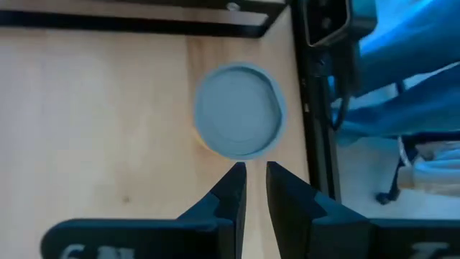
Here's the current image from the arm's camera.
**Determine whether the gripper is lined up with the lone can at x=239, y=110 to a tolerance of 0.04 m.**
yes

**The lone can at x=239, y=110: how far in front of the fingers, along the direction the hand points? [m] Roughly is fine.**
around 0.05 m

